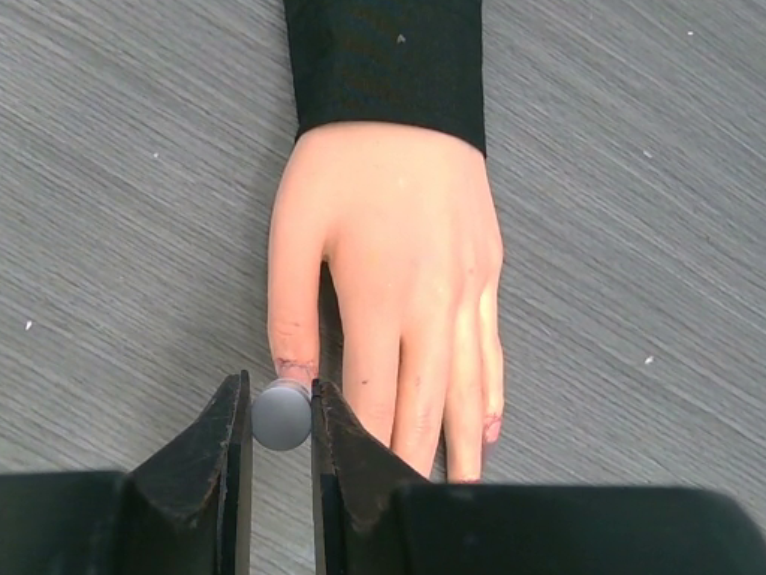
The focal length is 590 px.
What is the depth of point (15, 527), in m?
0.032
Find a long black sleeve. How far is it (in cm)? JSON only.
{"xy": [382, 39], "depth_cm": 18.7}
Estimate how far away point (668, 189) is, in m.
0.255
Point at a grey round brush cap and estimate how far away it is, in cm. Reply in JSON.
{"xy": [283, 409], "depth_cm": 13.9}
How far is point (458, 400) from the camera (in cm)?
20.5
